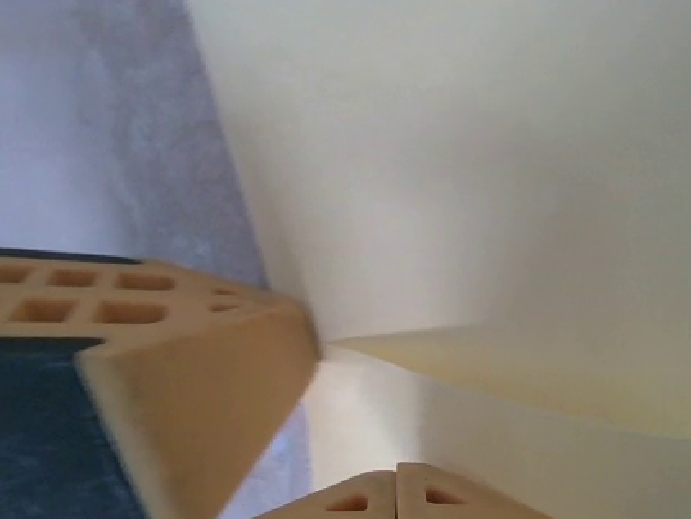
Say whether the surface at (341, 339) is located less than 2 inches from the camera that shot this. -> Nope
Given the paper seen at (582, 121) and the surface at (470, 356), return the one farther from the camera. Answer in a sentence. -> The surface at (470, 356) is deeper.
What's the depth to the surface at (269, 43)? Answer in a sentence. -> Its depth is about 4.1 inches.
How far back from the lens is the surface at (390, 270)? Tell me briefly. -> Roughly 3.8 inches from the viewpoint.
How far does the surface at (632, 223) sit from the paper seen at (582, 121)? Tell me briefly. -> Around 0.5 inches.
